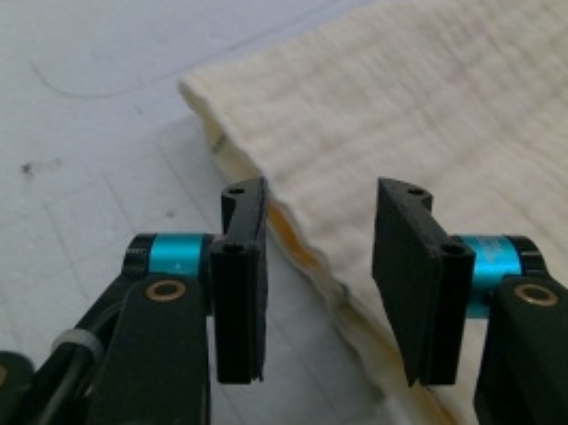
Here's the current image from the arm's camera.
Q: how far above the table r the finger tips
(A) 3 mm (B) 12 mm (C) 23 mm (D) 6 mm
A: (C) 23 mm
